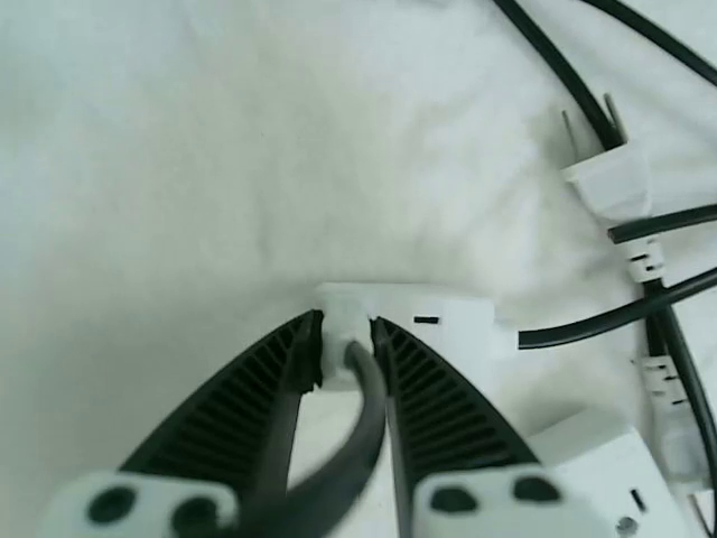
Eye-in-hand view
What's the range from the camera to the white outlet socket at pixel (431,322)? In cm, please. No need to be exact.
14 centimetres.
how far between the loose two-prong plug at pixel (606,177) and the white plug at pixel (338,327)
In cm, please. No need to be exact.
9 centimetres.
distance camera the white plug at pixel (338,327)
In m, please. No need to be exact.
0.13 metres.
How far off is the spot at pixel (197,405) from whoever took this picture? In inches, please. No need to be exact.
4 inches.
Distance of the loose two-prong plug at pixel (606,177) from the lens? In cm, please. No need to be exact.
14 centimetres.
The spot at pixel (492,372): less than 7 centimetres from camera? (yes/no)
No.
